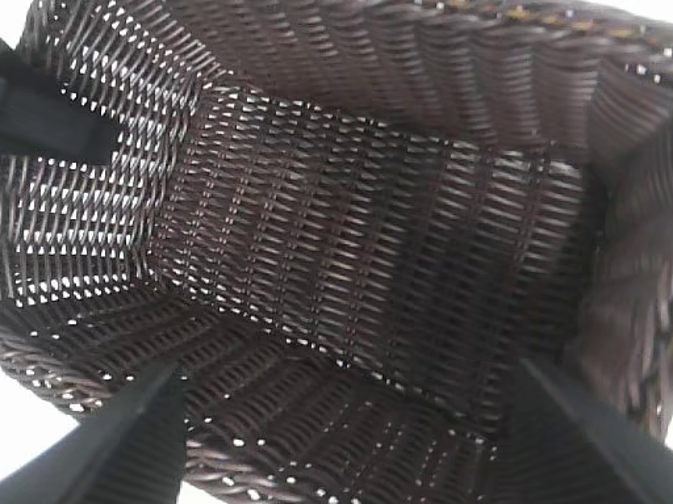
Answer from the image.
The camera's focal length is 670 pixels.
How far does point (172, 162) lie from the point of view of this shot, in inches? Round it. Approximately 15 inches
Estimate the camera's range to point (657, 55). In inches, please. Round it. Approximately 7 inches
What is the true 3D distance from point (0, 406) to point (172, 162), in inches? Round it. Approximately 8 inches
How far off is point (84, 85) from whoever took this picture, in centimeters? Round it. Approximately 33 centimeters
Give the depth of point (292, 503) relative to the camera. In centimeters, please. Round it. Approximately 22 centimeters
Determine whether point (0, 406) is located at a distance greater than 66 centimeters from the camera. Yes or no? No
